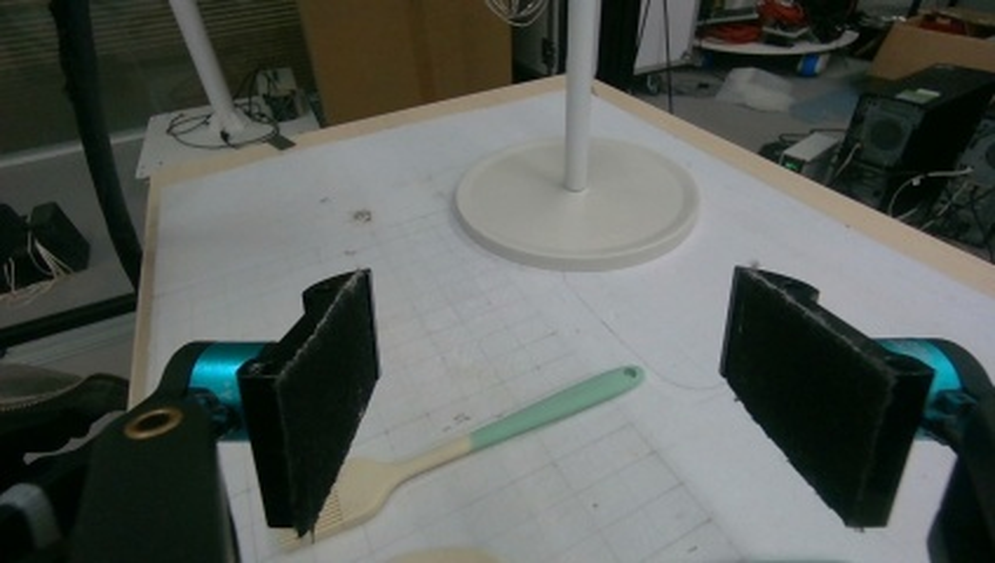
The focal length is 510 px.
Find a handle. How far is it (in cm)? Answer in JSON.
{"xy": [606, 385], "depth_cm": 28.3}
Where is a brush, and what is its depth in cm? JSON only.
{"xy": [371, 477], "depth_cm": 24.8}
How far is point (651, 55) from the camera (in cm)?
237.8
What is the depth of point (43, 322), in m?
1.286
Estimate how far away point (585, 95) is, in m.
0.389
